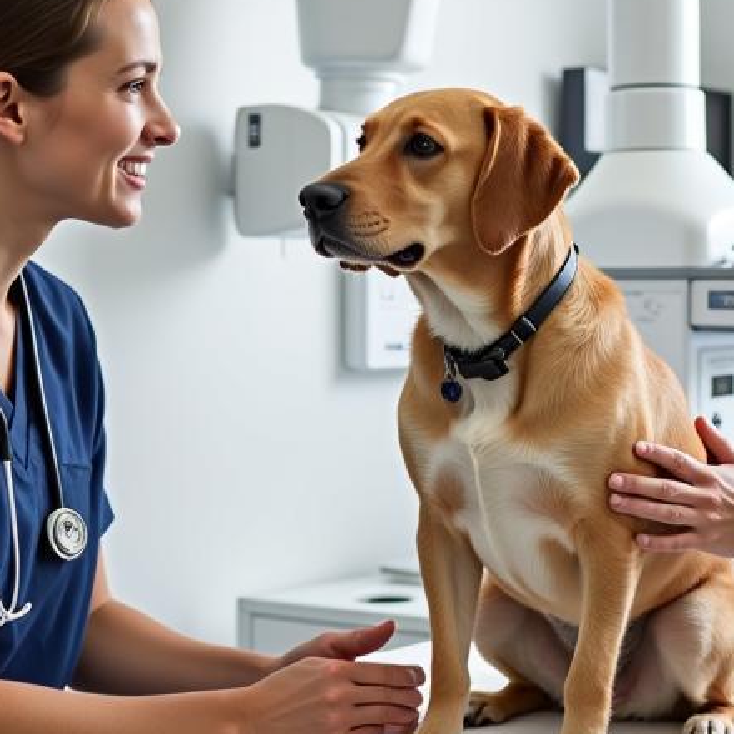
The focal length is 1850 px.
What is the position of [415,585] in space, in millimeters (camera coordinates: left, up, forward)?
(-74, -332, 2830)

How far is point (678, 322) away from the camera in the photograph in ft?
8.18

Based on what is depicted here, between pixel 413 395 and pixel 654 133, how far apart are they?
3.67ft

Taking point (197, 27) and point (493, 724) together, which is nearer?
point (493, 724)

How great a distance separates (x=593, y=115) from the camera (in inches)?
128

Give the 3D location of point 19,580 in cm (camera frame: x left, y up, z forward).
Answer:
(27, -17, 151)

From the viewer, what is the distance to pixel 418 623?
2.51 m

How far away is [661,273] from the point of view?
8.10 feet

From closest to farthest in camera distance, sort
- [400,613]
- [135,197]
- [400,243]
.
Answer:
1. [400,243]
2. [135,197]
3. [400,613]

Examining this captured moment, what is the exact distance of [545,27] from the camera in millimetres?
3285

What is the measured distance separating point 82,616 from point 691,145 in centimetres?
121

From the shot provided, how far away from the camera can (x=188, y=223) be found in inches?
104

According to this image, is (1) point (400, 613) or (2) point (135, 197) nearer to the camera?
(2) point (135, 197)

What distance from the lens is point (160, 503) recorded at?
2617mm

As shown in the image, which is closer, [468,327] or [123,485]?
[468,327]

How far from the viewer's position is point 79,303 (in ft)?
5.63

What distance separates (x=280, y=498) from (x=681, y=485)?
1480 mm

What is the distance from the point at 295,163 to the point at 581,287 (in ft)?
3.68

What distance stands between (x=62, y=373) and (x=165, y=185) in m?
0.98

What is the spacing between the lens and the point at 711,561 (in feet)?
5.12

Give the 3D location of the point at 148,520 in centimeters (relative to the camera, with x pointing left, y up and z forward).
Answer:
(30, -21, 260)

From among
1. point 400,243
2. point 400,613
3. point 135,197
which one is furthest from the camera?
point 400,613

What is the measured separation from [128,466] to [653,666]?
45.9 inches
